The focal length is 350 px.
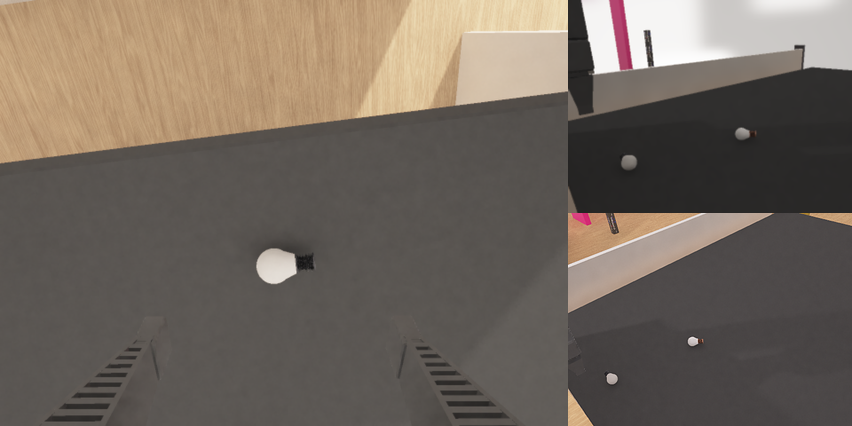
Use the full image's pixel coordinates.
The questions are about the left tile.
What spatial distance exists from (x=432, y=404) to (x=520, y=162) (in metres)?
0.203

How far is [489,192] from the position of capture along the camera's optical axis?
0.249 m

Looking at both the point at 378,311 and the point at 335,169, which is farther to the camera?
the point at 378,311

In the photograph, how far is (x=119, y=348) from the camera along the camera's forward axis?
0.310 metres

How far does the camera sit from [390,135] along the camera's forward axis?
22.9 centimetres

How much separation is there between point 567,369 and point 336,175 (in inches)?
12.01

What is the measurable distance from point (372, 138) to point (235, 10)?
71.2 centimetres

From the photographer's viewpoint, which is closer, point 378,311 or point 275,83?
point 378,311

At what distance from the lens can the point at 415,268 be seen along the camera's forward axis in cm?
27.8

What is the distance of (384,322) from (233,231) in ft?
0.506

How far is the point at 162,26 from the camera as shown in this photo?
802 millimetres

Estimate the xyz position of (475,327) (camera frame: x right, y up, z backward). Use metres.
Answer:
(0.167, -0.099, -0.307)

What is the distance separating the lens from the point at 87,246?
262mm

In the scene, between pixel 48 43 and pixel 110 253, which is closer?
pixel 110 253

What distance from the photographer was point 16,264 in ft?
0.881

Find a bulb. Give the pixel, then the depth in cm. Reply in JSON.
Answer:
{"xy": [282, 264], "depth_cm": 24.8}

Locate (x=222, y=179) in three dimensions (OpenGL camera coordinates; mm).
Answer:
(-42, 23, -241)

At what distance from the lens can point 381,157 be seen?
236 millimetres
